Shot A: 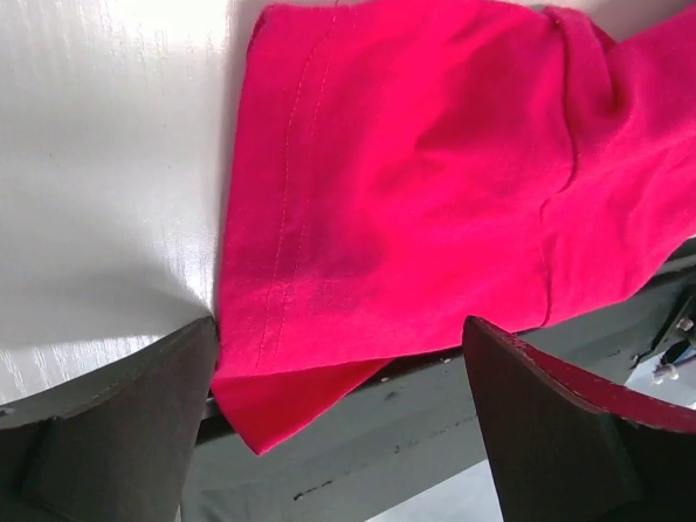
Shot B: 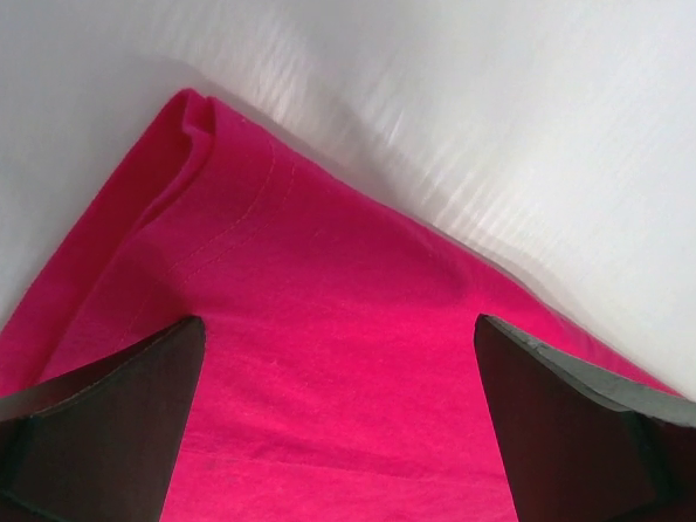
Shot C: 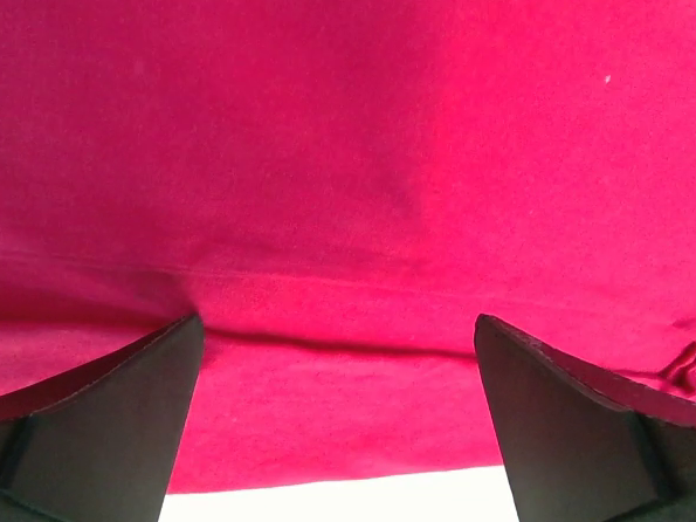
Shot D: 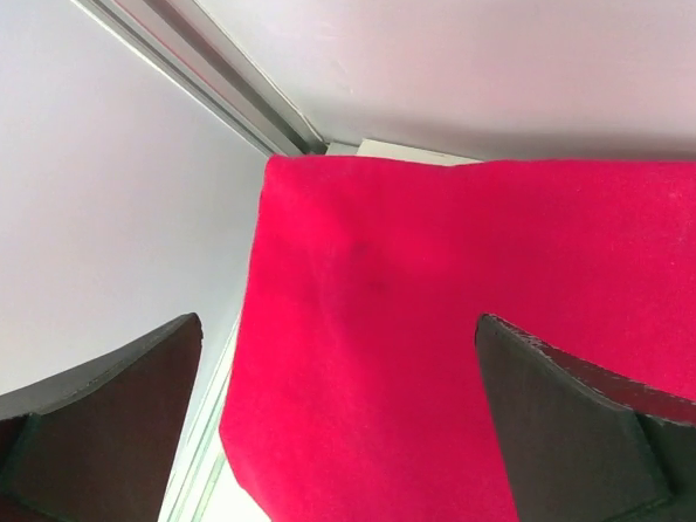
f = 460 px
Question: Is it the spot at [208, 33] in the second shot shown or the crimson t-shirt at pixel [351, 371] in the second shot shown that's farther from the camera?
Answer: crimson t-shirt at pixel [351, 371] in the second shot shown

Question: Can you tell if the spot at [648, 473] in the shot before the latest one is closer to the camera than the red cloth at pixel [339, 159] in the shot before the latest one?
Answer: yes

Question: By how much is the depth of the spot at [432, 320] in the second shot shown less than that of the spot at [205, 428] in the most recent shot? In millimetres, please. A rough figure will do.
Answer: 166

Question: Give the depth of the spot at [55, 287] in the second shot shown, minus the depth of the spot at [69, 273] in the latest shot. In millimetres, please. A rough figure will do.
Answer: -118

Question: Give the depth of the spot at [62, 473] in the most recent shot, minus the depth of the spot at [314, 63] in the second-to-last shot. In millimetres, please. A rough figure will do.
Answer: -40

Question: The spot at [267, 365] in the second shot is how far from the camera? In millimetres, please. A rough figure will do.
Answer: 163

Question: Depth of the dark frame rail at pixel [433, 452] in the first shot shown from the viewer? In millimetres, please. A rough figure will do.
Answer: 287

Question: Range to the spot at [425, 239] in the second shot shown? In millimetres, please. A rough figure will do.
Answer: 154

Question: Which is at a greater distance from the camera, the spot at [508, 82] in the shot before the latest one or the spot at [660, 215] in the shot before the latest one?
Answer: spot at [660, 215] in the shot before the latest one

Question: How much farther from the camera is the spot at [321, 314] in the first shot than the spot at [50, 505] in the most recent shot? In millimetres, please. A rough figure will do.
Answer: 86

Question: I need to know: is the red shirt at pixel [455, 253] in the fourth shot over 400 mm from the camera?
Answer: no

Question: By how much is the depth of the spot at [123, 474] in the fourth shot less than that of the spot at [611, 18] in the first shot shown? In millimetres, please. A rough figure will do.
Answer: 77

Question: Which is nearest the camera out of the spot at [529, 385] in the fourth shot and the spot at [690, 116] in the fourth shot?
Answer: spot at [529, 385] in the fourth shot

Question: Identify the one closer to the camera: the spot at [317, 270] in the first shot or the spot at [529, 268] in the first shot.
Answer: spot at [317, 270] in the first shot

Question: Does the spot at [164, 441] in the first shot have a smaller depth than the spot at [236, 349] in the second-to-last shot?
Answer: yes

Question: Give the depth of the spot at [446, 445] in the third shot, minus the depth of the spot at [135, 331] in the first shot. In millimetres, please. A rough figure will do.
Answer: 106

